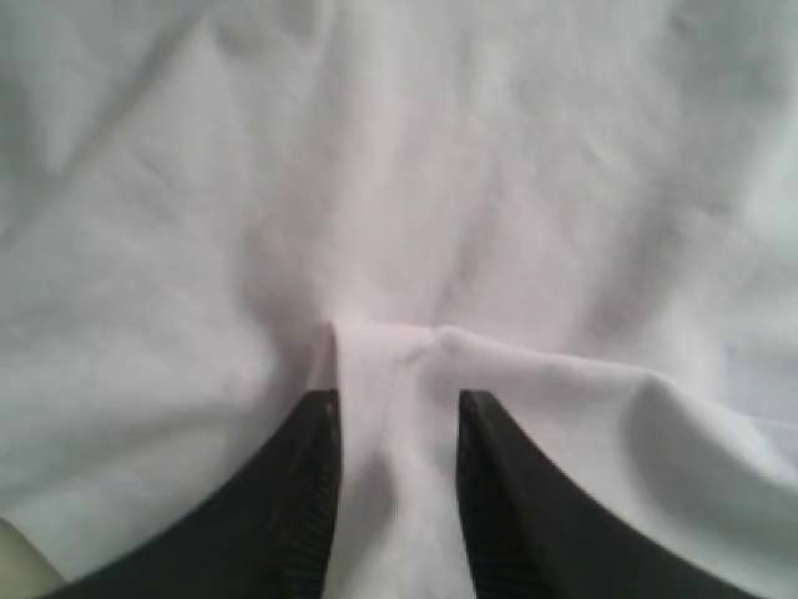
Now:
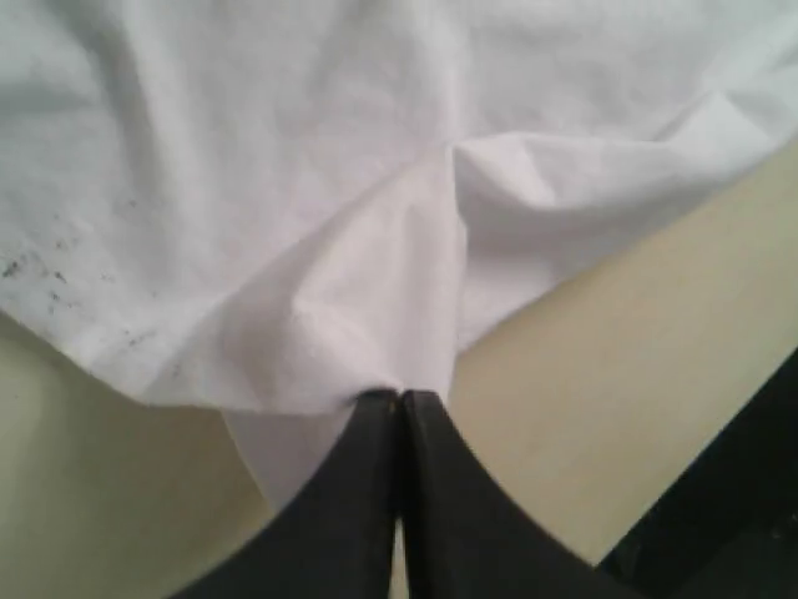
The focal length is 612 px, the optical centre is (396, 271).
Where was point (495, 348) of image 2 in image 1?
out of view
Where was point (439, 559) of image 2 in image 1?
on the gripper
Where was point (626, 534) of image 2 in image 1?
out of view
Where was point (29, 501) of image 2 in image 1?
out of view
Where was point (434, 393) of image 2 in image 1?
on the gripper
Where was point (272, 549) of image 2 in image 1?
on the gripper
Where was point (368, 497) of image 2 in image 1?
on the gripper
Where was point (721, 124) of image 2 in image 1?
out of view
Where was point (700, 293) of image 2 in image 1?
out of view
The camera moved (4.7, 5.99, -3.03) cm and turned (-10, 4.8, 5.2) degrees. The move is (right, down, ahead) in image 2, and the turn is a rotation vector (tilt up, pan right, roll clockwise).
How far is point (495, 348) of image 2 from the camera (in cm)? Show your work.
Match in image 1: out of view, so can't triangulate
Depth by eye ≈ 23.7 cm
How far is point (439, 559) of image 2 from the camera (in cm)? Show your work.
Match in image 1: it moves with the camera, so can't triangulate
Depth by eye ≈ 6.5 cm
